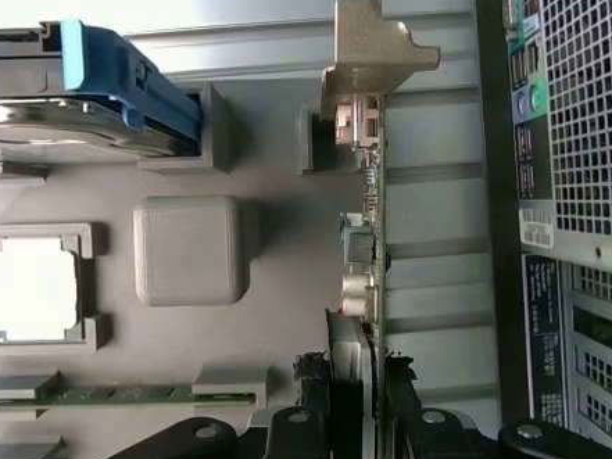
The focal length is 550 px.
**For the log: distance between the spot at x=534, y=301 and the spot at x=565, y=126 in inches?**
3.8

**I'm wondering how far the spot at x=337, y=149 is from the spot at x=289, y=330. Measure in inches.**
3.9

**So how far away from us is the spot at x=565, y=126 in this picture in inches?**
8.4

**how far between the spot at x=385, y=46 and the spot at x=50, y=9
Measure in inches.**
9.4

**Which is at less depth: the spot at x=385, y=46 or the spot at x=70, y=210?**
spot at x=385, y=46

